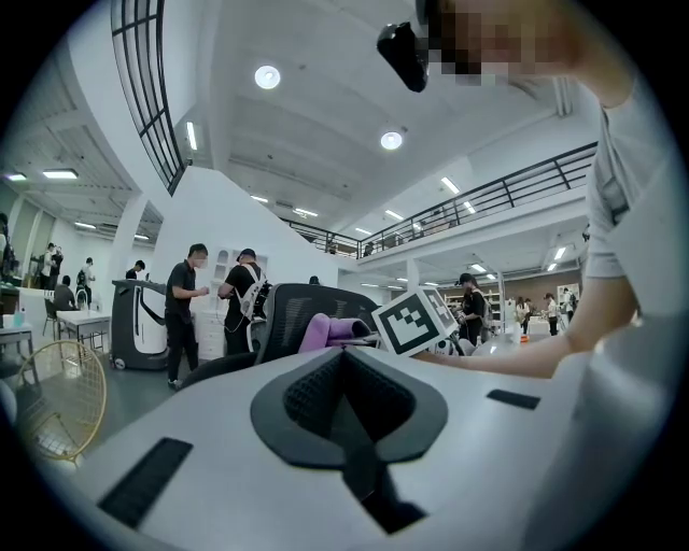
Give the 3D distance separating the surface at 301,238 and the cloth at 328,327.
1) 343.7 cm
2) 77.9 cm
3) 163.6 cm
1
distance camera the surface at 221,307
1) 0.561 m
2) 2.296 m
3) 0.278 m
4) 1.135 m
2
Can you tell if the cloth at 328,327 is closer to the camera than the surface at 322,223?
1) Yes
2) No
1
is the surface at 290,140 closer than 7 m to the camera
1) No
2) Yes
2
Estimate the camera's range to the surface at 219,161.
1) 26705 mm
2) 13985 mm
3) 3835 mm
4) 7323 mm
3
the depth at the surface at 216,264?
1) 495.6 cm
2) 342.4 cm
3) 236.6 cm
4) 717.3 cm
3
